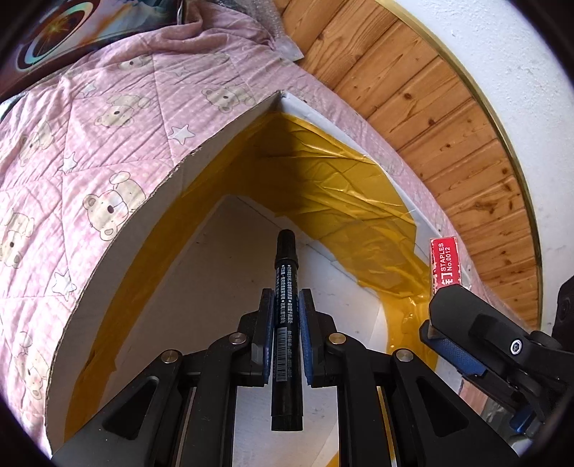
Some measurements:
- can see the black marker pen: Yes
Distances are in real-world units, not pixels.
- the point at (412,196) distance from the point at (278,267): 349 mm
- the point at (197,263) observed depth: 170 mm
